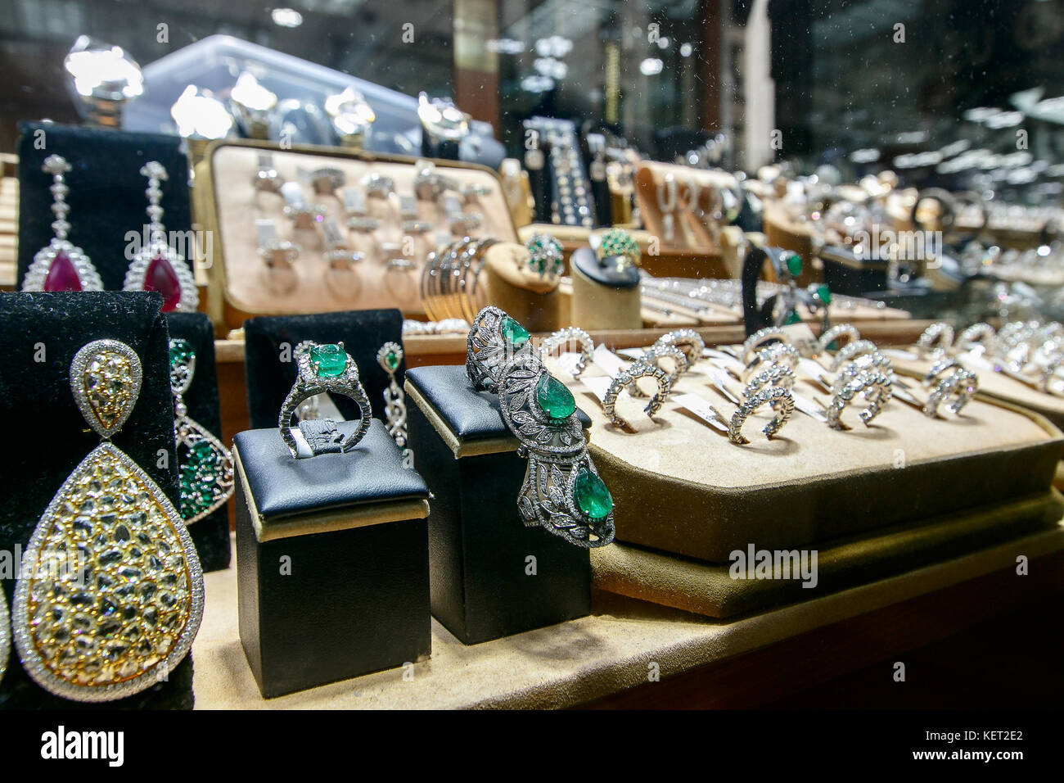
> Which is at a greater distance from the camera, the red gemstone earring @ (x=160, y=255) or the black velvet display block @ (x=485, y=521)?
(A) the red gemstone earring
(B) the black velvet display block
A
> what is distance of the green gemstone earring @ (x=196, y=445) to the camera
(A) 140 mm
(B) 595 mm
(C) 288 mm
C
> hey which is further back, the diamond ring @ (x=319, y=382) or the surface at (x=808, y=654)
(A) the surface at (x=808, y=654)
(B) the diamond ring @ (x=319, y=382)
A
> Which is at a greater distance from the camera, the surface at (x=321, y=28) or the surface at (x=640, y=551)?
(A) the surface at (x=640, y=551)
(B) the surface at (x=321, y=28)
B
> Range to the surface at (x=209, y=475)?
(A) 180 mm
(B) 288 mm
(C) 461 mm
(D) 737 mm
B
